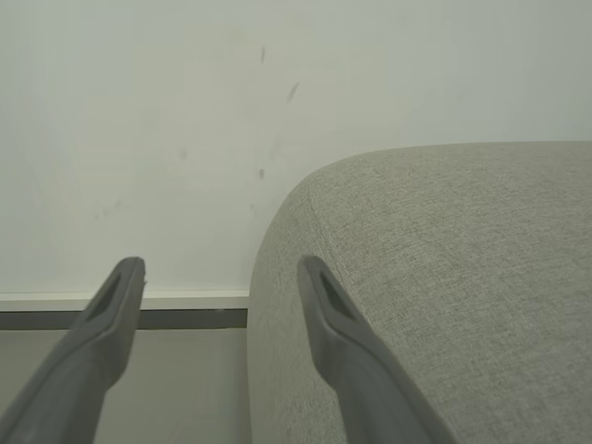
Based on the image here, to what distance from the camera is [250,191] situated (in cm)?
46.6

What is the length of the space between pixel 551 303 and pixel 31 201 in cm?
50.6

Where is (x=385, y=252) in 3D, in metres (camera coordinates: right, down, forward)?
(0.038, 0.013, 0.174)

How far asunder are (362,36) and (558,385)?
37.1cm

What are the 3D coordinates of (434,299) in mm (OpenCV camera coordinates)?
(49, 28, 145)

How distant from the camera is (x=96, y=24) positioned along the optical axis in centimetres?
36.1

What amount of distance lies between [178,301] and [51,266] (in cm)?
18.1

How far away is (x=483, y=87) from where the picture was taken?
17.56 inches

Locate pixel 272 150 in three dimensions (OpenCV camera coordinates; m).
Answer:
(-0.027, -0.080, 0.446)

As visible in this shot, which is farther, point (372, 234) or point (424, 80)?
point (424, 80)

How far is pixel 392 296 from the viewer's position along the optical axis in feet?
0.506

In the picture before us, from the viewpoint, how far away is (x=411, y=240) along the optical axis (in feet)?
0.571

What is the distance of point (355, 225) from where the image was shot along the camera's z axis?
19.7 centimetres

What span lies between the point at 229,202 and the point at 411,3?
0.270m

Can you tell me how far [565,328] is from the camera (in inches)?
4.84

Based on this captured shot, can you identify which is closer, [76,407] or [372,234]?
[76,407]

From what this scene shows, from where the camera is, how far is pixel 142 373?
1.504 ft

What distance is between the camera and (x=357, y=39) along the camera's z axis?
15.94 inches

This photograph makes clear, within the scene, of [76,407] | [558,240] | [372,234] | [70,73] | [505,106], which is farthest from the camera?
[505,106]

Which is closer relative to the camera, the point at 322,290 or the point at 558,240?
the point at 322,290

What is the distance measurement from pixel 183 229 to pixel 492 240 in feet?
1.265

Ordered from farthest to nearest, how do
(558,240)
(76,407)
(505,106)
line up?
(505,106) → (558,240) → (76,407)

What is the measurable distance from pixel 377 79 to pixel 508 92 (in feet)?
0.471
